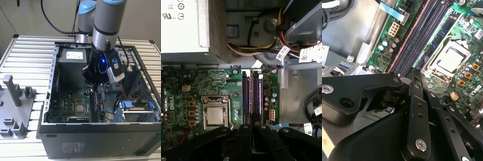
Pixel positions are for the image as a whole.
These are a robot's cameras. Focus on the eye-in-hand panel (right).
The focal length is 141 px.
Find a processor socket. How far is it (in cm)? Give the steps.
Position in the image: (450, 60)
Edge pixels: (436, 76), (464, 41)
Apparent span = sqrt((464 - 436)^2 + (76 - 41)^2) = 45 px
Actual span: about 7.5 cm
Depth = focal length * actual span / apparent span = 141 * 7.5 / 45 = 23.5 cm
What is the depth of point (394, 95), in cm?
11.0
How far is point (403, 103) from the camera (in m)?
0.107
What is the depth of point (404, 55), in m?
0.229
